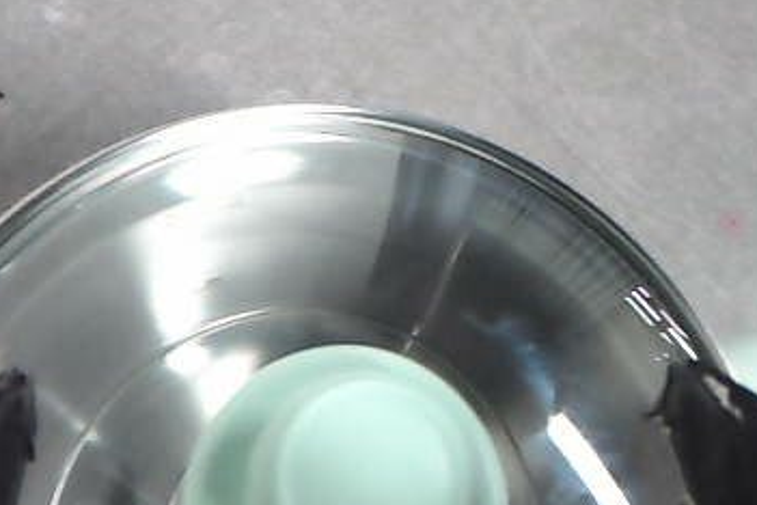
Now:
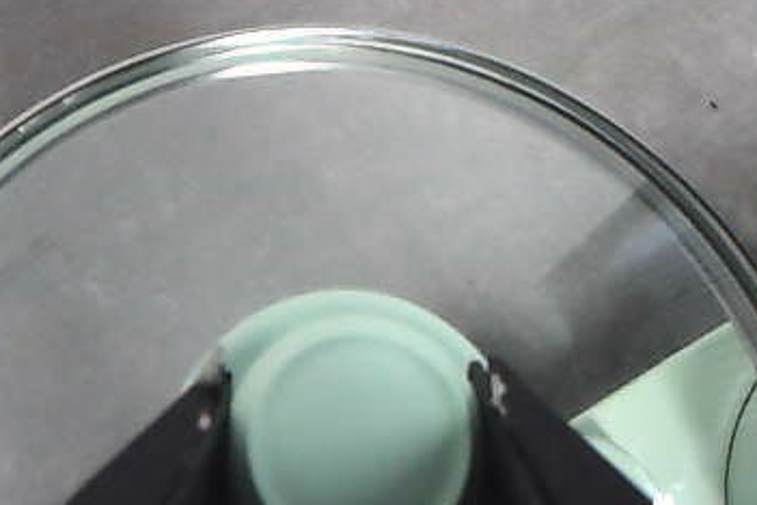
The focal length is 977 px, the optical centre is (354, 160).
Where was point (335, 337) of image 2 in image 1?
moved
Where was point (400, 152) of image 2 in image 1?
out of view
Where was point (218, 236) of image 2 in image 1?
out of view
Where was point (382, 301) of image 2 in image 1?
moved
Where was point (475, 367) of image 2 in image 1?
on the gripper
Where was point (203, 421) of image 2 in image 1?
on the gripper
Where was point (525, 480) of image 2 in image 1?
on the gripper
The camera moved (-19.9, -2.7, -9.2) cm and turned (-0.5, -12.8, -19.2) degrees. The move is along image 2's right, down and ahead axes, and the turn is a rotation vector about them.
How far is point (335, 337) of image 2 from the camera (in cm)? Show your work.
Match in image 1: it moved, so can't triangulate
Depth ~ 10.9 cm
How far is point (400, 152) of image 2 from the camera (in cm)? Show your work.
Match in image 1: out of view, so can't triangulate
Depth ~ 42.1 cm
